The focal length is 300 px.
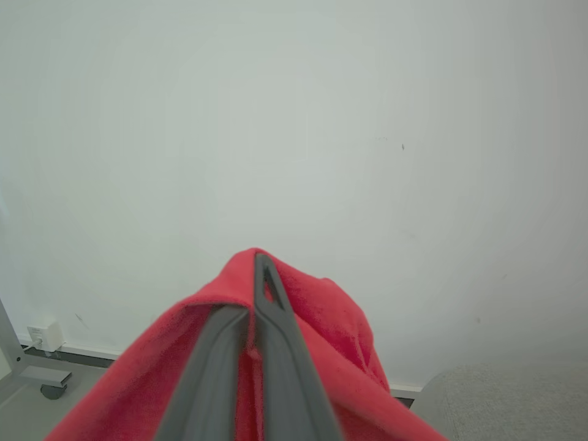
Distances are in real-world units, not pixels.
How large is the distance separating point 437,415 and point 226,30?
2.192ft

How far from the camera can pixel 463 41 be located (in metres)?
0.489

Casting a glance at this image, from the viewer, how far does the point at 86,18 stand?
22.34 inches

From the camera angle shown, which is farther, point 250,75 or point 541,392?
point 250,75

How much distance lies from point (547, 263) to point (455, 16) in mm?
435

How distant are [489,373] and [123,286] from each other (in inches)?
31.27

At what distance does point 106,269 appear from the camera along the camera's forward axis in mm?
741

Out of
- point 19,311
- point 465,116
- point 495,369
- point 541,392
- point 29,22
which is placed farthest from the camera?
point 19,311

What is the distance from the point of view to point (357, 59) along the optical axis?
0.519 metres

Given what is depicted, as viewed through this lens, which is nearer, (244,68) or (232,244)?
(244,68)

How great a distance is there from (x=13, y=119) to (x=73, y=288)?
1.547ft

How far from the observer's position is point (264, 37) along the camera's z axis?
53.2 centimetres

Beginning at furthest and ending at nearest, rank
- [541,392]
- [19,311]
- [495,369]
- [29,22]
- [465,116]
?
1. [19,311]
2. [29,22]
3. [465,116]
4. [495,369]
5. [541,392]

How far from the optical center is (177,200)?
648 mm

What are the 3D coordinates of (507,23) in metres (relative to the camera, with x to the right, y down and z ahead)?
(0.307, -0.284, 0.473)

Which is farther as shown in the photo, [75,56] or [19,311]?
[19,311]

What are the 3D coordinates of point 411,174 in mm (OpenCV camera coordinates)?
(203, -78, 555)

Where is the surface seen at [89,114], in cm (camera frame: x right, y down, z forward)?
(-45.4, -23.9, 62.7)

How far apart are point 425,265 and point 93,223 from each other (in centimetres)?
77.5

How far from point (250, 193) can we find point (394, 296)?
14.18 inches

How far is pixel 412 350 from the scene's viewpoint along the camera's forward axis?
25.67 inches

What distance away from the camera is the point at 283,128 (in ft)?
1.872

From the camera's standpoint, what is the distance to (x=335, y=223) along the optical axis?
1.977ft
